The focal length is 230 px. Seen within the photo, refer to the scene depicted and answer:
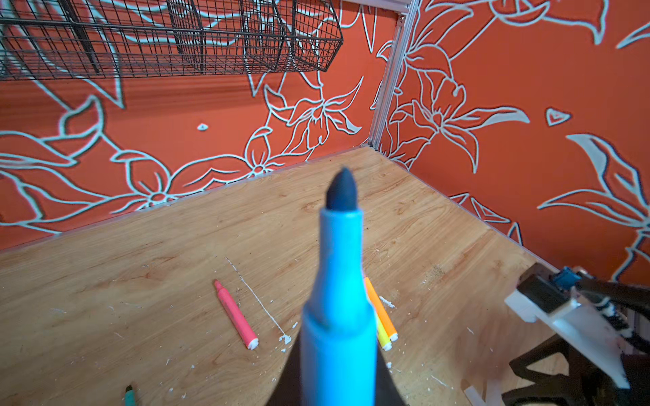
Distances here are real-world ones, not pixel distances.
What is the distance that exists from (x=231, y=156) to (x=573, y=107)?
758mm

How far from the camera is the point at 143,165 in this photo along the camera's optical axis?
45.5 cm

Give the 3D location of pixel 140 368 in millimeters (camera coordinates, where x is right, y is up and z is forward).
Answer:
(-237, -202, 284)

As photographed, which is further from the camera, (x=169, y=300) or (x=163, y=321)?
(x=169, y=300)

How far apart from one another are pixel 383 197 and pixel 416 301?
275 millimetres

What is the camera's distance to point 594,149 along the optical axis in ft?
1.53

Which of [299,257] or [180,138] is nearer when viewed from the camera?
[299,257]

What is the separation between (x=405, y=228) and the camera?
536 millimetres

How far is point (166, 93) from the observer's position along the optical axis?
42.0 cm

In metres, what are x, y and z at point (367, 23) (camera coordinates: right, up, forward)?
(0.098, 0.428, 0.608)

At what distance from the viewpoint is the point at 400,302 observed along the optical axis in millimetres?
397

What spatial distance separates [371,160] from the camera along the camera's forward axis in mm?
757

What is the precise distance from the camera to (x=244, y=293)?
372mm

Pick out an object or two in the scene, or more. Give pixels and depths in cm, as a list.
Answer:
- pink pen (235,313): 33.6 cm
- blue pen (339,281): 5.0 cm

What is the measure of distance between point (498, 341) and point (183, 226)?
0.60m

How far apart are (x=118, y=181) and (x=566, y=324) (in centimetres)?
68.3

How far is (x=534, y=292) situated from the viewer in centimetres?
22.1

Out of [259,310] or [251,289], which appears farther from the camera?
[251,289]
